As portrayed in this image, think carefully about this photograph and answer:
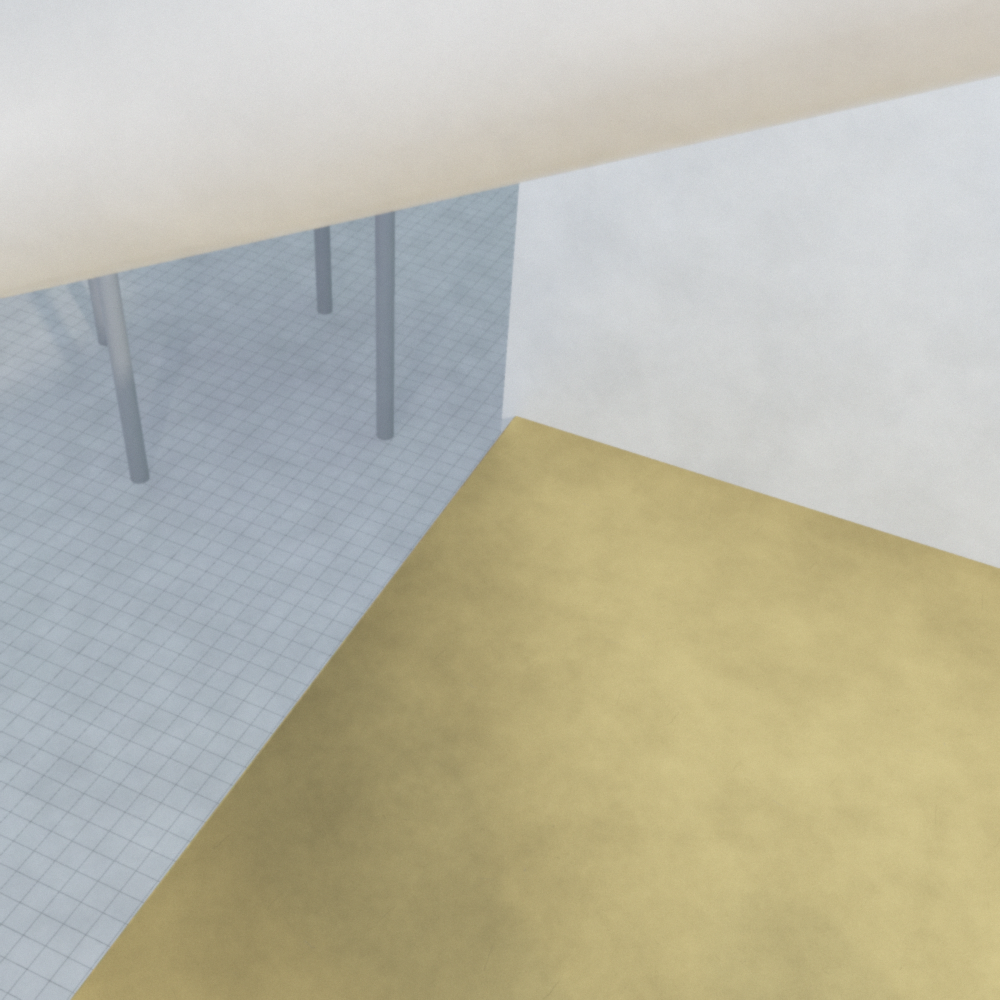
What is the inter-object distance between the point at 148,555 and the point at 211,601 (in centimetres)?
13.2

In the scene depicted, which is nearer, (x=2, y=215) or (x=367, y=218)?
(x=2, y=215)

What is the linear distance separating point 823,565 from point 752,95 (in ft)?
2.42

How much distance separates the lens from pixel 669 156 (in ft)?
2.66

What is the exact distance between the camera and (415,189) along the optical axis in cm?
20.9

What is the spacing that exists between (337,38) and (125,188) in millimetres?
58

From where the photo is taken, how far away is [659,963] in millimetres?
643

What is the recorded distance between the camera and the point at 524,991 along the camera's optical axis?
62.7 centimetres

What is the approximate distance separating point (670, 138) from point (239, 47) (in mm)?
68

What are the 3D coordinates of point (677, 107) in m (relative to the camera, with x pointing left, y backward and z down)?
(-0.025, -0.178, -0.055)

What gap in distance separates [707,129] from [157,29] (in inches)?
3.50

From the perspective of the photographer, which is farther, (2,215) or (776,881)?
(776,881)

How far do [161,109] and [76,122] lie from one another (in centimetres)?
2.0

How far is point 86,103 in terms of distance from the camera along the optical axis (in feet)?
0.70

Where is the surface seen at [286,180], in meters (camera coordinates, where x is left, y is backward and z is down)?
(0.036, -0.210, -0.053)

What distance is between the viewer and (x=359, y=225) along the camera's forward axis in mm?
2513

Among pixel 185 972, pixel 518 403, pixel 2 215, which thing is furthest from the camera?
pixel 518 403

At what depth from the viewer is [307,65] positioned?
19.1cm

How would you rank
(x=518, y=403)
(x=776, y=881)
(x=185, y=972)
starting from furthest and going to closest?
(x=518, y=403)
(x=776, y=881)
(x=185, y=972)

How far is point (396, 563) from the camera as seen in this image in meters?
1.78

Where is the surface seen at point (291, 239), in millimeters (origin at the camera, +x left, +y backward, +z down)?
(405, -2455, -505)

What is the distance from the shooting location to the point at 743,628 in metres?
0.83

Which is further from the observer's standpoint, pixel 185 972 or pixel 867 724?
pixel 867 724
